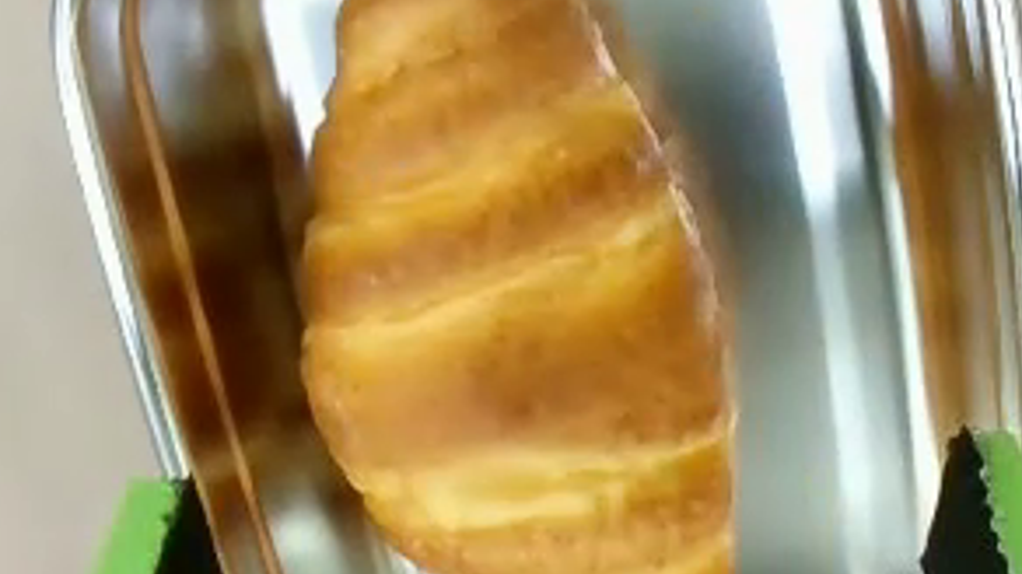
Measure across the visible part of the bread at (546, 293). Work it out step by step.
Physical size ≈ 6.1 cm
Edge pixels: (303, 302), (712, 288)
Size in the image = sqrt((712 - 303)^2 + (302 - 288)^2) = 409 px
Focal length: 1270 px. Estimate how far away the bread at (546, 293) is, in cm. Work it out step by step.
Distance = focal length * physical size / size in the image = 1270 * 6.1 / 409 = 18.9 cm
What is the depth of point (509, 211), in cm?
17.9
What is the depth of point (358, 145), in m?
0.184
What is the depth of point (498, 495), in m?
0.186
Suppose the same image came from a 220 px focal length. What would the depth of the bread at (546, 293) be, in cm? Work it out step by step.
Distance = focal length * physical size / size in the image = 220 * 6.1 / 409 = 3.3 cm
